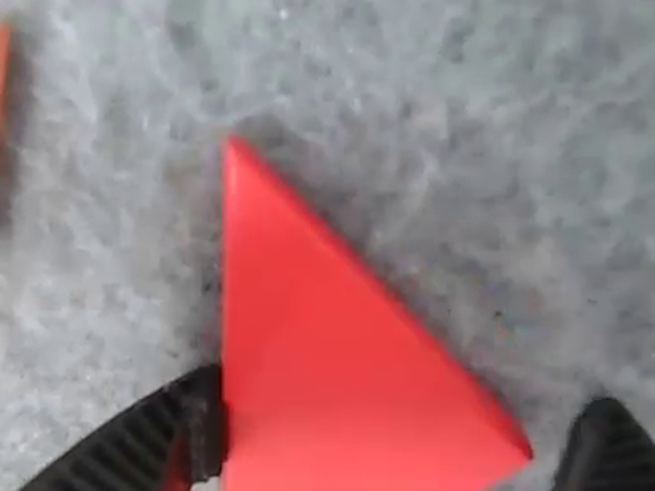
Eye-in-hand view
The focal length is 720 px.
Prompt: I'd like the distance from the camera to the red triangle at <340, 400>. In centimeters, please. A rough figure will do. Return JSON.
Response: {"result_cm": 11}

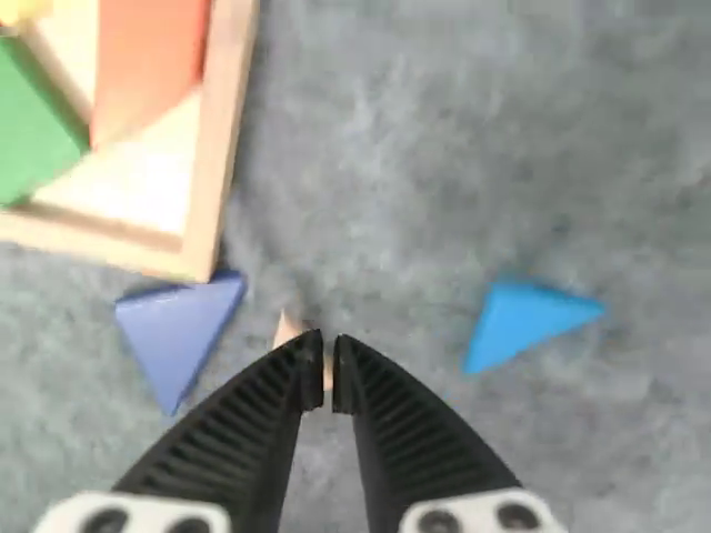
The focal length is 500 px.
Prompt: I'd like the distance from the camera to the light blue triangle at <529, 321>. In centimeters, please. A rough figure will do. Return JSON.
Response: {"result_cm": 16}

